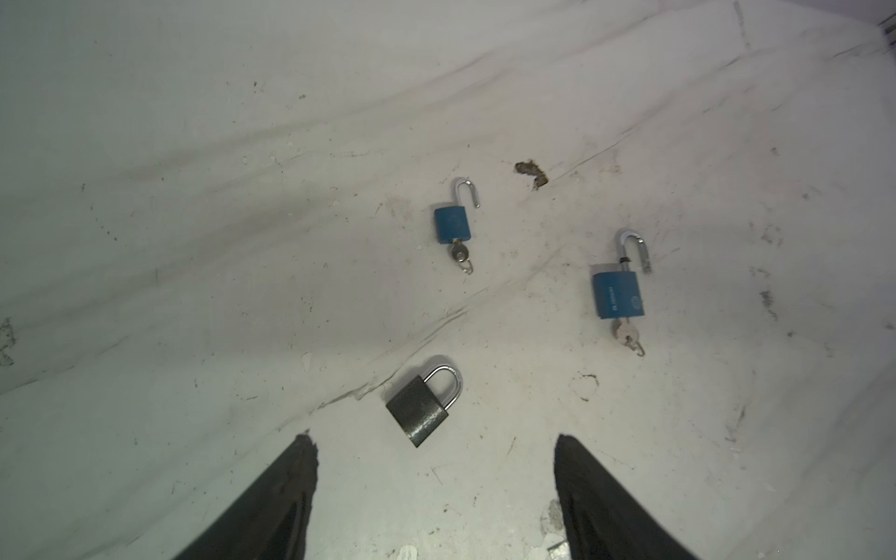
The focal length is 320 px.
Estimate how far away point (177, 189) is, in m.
0.216
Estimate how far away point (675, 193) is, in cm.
30.5
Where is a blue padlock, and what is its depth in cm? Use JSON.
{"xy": [452, 226], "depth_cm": 23.9}
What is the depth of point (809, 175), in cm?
35.1
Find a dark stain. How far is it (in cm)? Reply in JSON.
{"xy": [527, 168], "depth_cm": 27.7}
